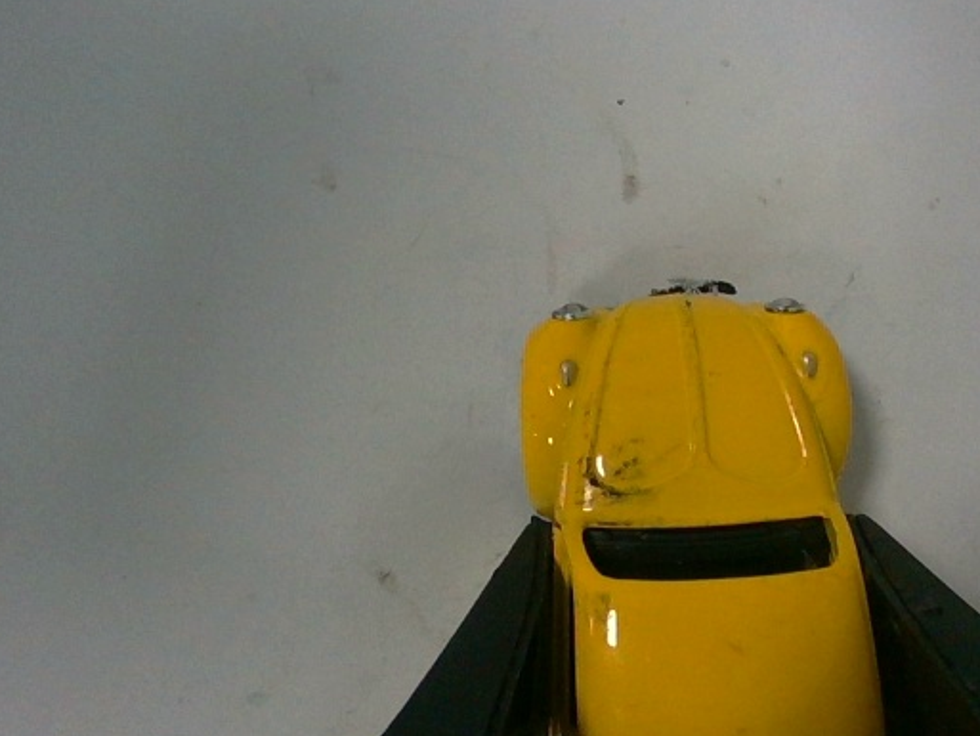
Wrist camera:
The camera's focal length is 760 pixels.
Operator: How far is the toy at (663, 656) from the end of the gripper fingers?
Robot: around 2.2 centimeters
